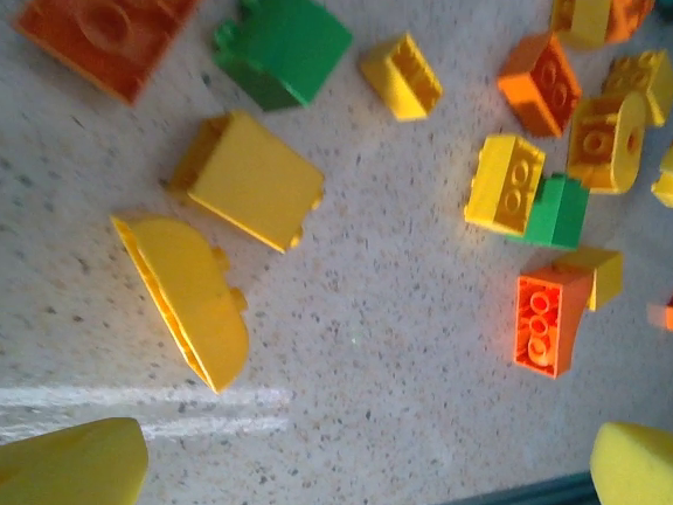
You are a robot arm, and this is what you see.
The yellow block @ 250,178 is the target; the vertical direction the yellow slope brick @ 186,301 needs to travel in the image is up.
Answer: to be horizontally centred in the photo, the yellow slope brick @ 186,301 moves right.
